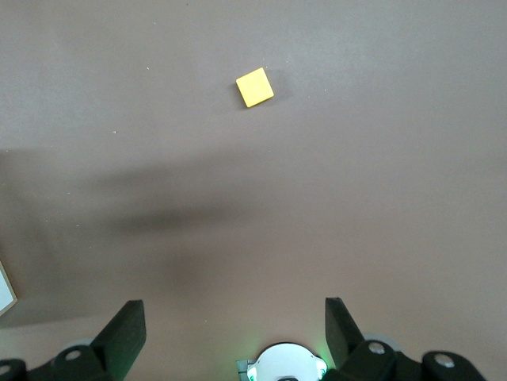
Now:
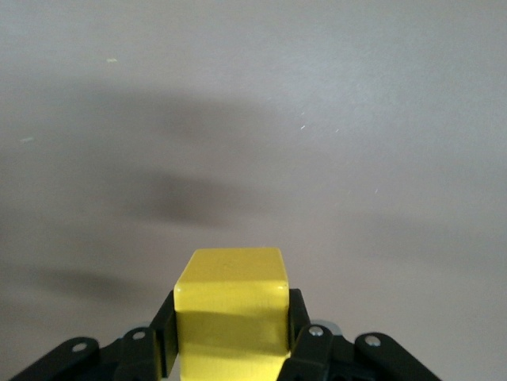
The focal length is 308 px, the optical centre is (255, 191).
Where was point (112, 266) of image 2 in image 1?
[186, 194]
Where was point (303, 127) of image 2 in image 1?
[269, 66]
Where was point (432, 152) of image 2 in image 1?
[351, 53]
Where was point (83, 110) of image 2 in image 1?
[143, 102]
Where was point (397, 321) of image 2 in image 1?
[375, 171]
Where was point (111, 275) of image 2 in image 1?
[187, 201]
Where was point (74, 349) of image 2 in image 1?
on the gripper
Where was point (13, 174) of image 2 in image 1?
[115, 155]
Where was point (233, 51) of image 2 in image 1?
[215, 38]
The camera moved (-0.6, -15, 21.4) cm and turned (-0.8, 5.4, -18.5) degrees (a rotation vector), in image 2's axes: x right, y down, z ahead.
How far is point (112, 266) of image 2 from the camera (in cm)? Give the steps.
Match in image 1: (186, 194)
Lens distortion: small
With the camera's turn undone = (186, 194) rotated by (0.8, -5.4, 18.5) degrees = (159, 162)
Parallax in y = 162 − 266 = -104 px
Pixels from centre = 162 − 191 = -29 px
Depth = (focal length × move down − pixels from centre × move ahead) ÷ parallax = (308 × (-15) − (-29) × 21.4) ÷ (-104) = (-4620 − (-620.6)) ÷ (-104) = -3999.4 ÷ (-104) = 38.5 cm
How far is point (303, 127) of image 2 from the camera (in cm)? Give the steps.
Match in image 1: (269, 66)
Lens distortion: small
With the camera's turn undone = (269, 66) rotated by (0.8, -5.4, 18.5) degrees = (280, 68)
Parallax in y = 68 − 127 = -59 px
Pixels from centre = 68 − 191 = -123 px
Depth = (focal length × move down − pixels from centre × move ahead) ÷ parallax = (308 × (-15) − (-123) × 21.4) ÷ (-59) = (-4620 − (-2632.2)) ÷ (-59) = -1987.8 ÷ (-59) = 33.7 cm
